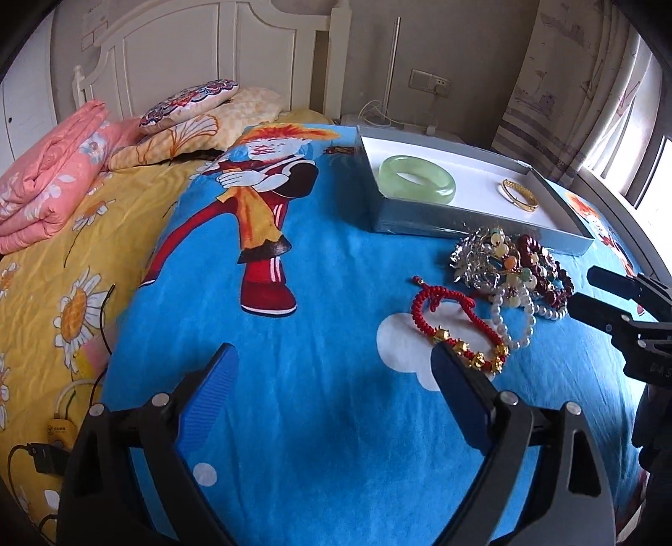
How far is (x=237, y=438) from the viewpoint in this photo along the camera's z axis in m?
0.10

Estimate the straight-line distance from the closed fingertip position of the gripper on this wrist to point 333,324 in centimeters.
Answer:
1.4

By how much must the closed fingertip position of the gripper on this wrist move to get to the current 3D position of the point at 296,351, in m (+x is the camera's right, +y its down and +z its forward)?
(-0.020, 0.004, -0.001)

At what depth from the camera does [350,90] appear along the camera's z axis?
839mm

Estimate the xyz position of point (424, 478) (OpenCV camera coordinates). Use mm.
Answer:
(42, 95, 90)

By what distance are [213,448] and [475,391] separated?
0.11 m

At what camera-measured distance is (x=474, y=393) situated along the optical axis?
0.236 feet

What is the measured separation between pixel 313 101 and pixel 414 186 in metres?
0.92

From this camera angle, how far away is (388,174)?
0.717 feet

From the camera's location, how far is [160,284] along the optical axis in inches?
5.77

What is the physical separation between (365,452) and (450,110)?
1.18 metres

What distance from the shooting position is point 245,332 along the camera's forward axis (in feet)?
0.44

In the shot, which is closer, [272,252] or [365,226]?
[272,252]

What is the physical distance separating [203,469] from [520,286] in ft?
0.71

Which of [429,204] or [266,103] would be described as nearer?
[429,204]

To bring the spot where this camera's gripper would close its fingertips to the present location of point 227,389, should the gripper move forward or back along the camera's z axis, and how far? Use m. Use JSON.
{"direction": "back", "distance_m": 0.034}

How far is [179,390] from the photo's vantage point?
0.07 m

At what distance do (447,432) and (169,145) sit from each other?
2.798 feet

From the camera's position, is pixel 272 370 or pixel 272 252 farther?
pixel 272 252

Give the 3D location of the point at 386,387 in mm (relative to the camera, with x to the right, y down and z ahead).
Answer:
(26, 56, 121)

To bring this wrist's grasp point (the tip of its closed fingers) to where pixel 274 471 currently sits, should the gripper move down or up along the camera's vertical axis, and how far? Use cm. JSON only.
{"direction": "down", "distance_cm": 5.2}

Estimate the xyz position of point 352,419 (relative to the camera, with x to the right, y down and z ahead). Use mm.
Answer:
(8, 67, 109)

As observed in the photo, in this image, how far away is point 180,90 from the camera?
767 mm

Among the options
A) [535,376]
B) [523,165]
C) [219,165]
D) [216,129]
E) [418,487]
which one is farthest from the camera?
[216,129]

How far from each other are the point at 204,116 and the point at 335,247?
2.377 feet

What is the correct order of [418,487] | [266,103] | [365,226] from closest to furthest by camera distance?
[418,487], [365,226], [266,103]

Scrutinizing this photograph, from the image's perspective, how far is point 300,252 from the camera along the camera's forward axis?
17.4 cm
